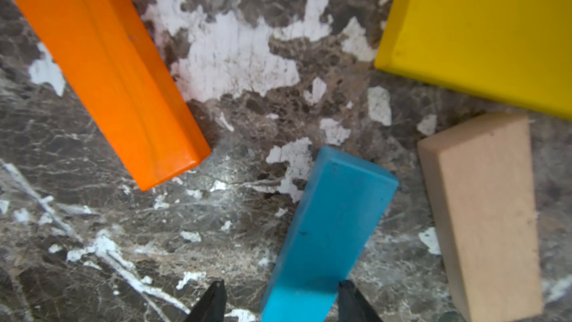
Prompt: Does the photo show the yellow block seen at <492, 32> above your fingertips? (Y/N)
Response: Y

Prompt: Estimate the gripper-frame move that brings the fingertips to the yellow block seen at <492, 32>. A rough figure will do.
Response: 6 cm to the right / 9 cm up / 1 cm forward

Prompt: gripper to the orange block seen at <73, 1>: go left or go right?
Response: Left

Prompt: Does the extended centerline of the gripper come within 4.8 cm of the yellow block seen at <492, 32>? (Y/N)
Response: N

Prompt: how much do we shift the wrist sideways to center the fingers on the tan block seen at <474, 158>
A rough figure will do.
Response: 7 cm to the right

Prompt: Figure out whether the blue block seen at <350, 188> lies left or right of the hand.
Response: Right

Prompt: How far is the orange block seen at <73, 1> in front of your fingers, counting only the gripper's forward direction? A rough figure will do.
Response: 2 cm

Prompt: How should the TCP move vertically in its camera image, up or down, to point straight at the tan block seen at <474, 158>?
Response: Up

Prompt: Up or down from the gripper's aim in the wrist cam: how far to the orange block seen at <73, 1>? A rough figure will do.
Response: 10 cm up

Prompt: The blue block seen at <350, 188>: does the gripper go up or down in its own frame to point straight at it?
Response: Up

